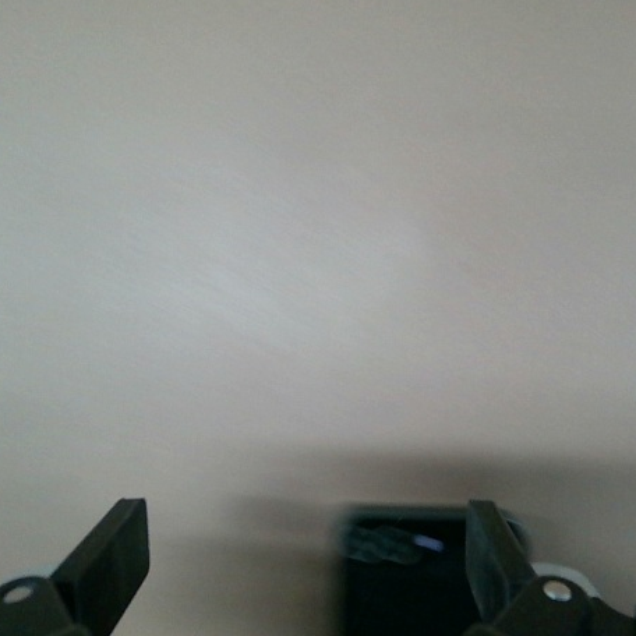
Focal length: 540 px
What is the depth gap between the gripper fingertips and the black flip phone at (x=400, y=580), along the approach direction only? In cm, please. Return JSON. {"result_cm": 3.0}
Should you shift left or right to be lined up with the black flip phone at (x=400, y=580)? Return JSON. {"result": "right"}
